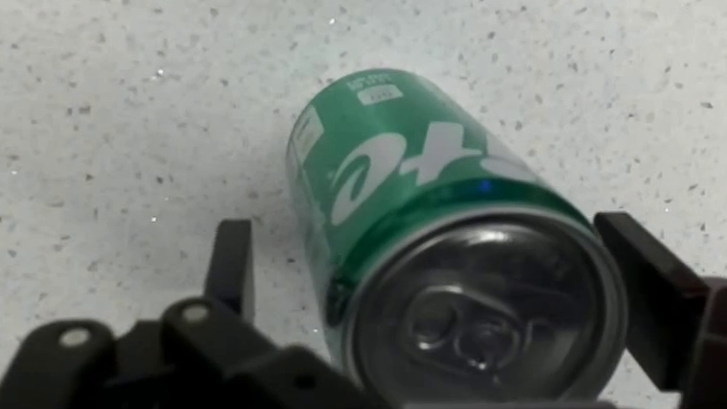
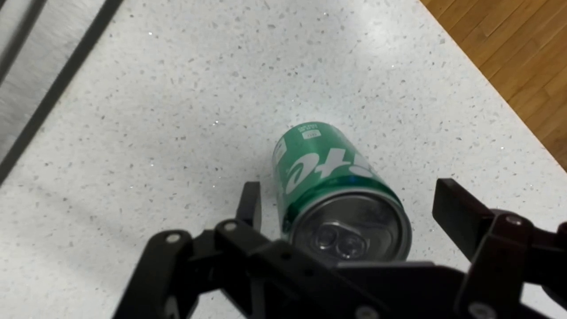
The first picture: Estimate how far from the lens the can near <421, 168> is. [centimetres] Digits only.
14.8

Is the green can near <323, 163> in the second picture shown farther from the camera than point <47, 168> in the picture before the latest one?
No

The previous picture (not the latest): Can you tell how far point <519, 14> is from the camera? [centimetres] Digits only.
22.0

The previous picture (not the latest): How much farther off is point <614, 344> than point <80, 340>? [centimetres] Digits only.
4.1

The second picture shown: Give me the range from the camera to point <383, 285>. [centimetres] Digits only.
8.7

